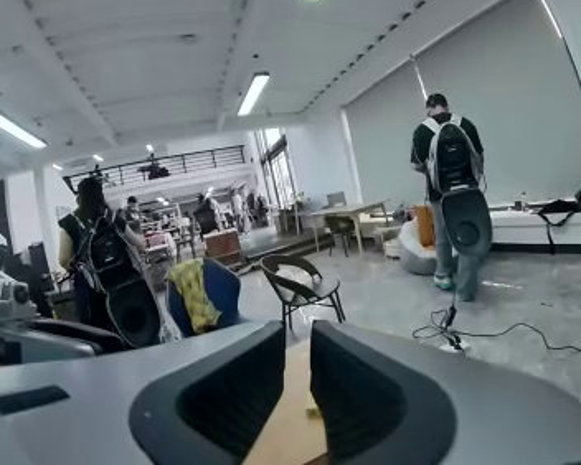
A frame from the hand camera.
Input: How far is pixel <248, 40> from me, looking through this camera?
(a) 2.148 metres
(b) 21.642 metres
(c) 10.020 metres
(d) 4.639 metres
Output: a
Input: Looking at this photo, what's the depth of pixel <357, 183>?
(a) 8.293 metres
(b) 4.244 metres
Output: b
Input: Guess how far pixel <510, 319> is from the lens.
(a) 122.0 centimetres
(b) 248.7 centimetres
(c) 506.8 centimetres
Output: a
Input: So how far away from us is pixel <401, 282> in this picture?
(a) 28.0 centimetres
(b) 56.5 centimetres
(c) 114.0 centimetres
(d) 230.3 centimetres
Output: d
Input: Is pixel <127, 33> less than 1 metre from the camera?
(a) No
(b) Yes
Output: a
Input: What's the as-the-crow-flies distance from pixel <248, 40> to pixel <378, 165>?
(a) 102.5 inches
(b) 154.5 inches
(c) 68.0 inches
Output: a
